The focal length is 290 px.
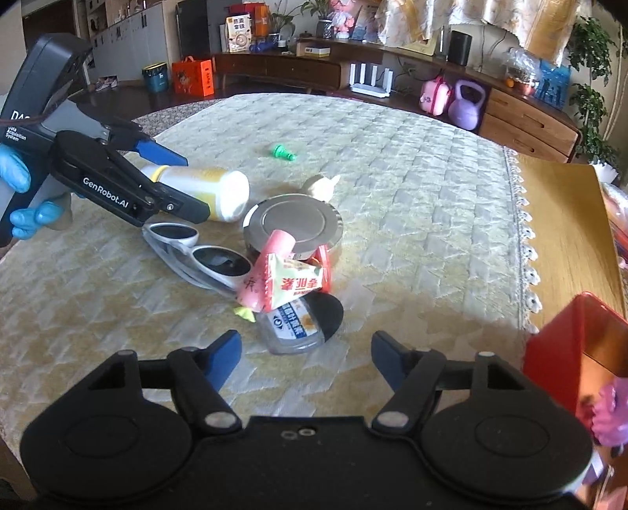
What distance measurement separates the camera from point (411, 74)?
146.0 centimetres

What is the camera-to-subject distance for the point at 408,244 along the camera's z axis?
239 mm

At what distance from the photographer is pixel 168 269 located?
0.215 metres

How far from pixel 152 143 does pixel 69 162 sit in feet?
0.390

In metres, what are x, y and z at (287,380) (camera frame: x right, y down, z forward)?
(-0.012, 0.067, 0.164)

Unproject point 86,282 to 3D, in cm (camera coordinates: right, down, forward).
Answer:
(-19.4, 1.3, 20.3)

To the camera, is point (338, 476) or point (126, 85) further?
point (126, 85)

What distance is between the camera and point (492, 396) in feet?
0.190

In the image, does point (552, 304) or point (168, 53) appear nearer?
point (552, 304)

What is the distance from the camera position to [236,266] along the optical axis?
20.1 centimetres

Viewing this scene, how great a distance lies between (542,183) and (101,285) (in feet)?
1.903

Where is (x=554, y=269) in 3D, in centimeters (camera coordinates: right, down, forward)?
(25.8, 0.2, 22.7)

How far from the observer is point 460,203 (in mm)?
283

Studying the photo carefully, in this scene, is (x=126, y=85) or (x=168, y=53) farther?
(x=126, y=85)

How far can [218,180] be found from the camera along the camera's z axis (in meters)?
0.219

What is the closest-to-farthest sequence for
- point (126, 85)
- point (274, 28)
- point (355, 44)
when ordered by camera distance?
1. point (355, 44)
2. point (274, 28)
3. point (126, 85)

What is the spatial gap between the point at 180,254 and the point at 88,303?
3.63 inches

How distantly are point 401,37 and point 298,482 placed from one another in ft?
6.283

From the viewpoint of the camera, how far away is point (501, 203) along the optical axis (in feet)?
0.953

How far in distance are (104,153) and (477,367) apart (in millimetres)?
226

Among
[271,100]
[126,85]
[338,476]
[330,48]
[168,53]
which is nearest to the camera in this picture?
[338,476]

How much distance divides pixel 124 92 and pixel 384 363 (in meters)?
3.912

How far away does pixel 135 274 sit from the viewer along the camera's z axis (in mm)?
211
